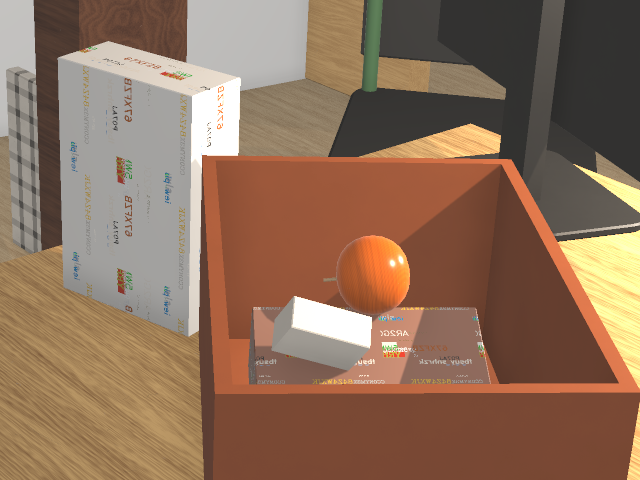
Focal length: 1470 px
(1) Looking at this photo, what's the depth of the monitor at pixel (565, 86)? No need to be exact. Reply in plain English.
Solution: The range from the camera to the monitor at pixel (565, 86) is 150 centimetres.
(2) hey which is further back, the box at pixel (321, 333) or the point at (149, 312)
Reply in plain English.
Solution: Of the box at pixel (321, 333) and the point at (149, 312), the one farther from the camera is the point at (149, 312).
(3) Could you check which is nearer to the camera, the point at (474, 304) or the point at (265, 139)? Reply in plain English.
Solution: In the depth comparison of the point at (474, 304) and the point at (265, 139), the closer one is the point at (474, 304).
(4) How much distance separates the camera from the point at (170, 382)? No need to be exact. Reply in plain English.
Solution: The depth of the point at (170, 382) is 121 centimetres.
(5) If I drew a straight line from the point at (632, 82) to the box at pixel (321, 333), how long would it be? No need to be exact. Reply in plain English.
Solution: distance from the point at (632, 82) to the box at pixel (321, 333) is roughly 50 centimetres
(6) Report the depth value at the point at (632, 82). No need to be exact. Reply in plain English.
Solution: From where the picture was taken, the point at (632, 82) is about 139 centimetres away.
